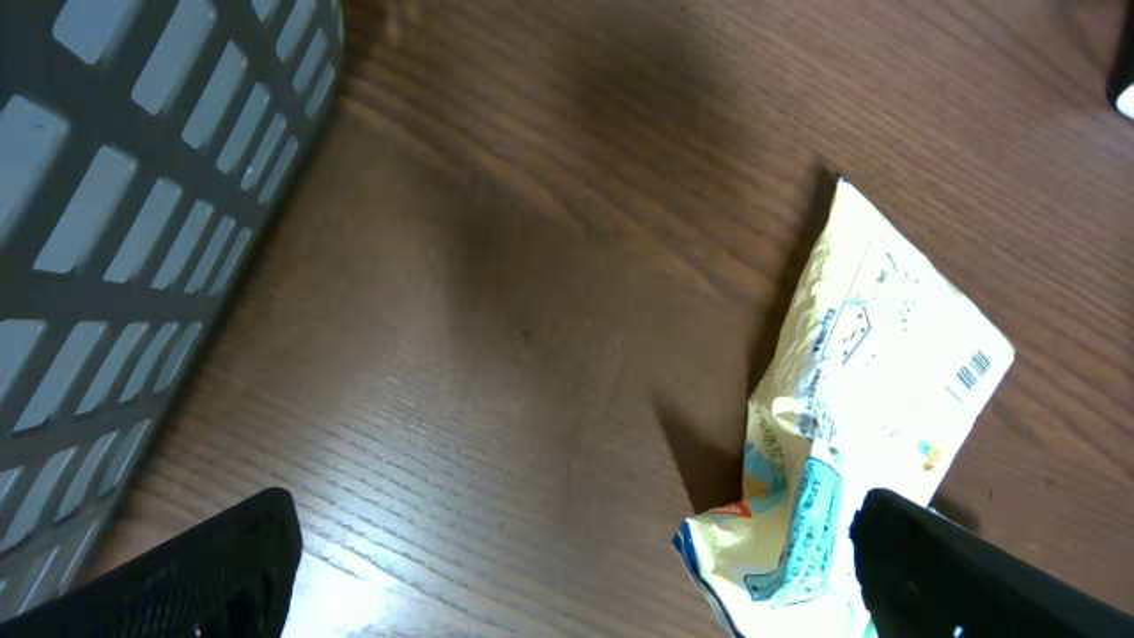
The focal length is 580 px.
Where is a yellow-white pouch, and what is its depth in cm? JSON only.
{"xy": [892, 362], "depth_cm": 24.8}
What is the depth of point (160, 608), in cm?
6.7
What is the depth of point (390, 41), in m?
0.264
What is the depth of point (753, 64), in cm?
29.6
